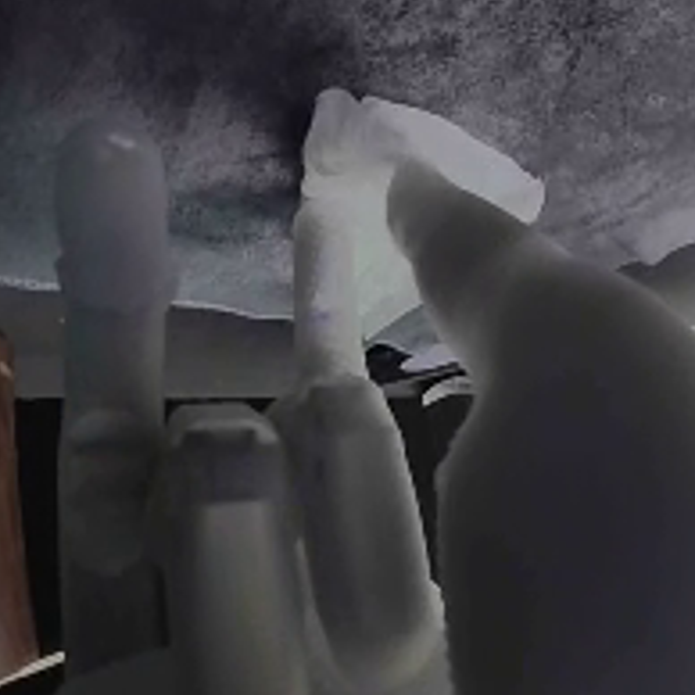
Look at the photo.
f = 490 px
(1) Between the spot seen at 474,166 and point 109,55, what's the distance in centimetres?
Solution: ~9.7 centimetres
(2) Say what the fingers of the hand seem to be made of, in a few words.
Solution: Smooth rubber or plastic
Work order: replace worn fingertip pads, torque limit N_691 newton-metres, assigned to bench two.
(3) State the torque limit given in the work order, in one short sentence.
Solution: The torque limit is N_691 newton-metres.
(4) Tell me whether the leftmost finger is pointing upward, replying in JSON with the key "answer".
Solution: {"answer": "yes"}
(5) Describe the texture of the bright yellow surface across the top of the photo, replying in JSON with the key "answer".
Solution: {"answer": "The surface across the top isn't bright yellow; it is dark purplish grey, with a mottled texture."}
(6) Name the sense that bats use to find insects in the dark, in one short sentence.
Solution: Bats find insects in the dark mainly by hearing, using echolocation.
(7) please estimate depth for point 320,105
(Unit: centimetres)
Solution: ~10.4 centimetres
